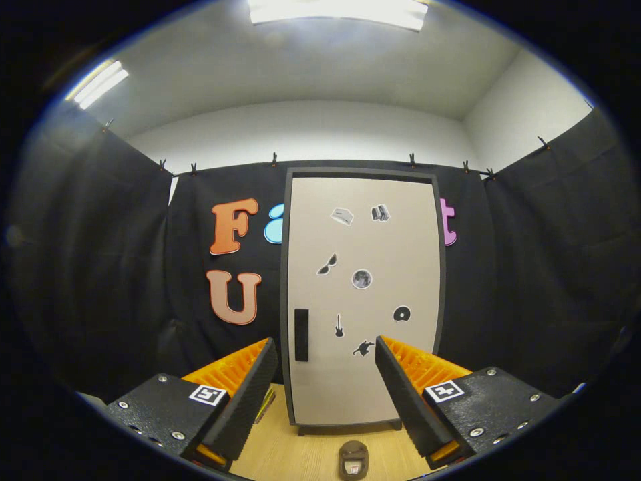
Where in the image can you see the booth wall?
[528,268]

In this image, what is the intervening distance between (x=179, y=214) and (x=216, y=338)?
78.4 cm

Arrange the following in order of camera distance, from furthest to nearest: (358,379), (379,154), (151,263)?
(379,154)
(151,263)
(358,379)

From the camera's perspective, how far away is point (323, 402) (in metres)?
0.381

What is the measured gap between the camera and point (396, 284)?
0.428m

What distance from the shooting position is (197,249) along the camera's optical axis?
3.269 ft

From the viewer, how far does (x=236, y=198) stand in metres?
1.056

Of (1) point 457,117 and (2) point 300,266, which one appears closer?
(2) point 300,266

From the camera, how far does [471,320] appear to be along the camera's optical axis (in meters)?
0.832

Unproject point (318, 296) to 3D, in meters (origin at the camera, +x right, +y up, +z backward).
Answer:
(-0.004, -0.131, -0.430)

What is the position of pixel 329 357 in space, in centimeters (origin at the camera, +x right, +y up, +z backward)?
(1.8, -28.2, -40.1)

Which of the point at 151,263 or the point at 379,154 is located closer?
the point at 151,263

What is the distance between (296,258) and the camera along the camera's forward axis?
449mm

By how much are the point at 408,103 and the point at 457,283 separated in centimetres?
209.6

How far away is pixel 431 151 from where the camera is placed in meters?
1.626

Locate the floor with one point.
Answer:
(294, 455)

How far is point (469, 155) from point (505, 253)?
4.512 ft

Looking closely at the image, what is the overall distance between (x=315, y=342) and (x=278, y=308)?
509 mm

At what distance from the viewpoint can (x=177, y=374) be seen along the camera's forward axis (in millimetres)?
724
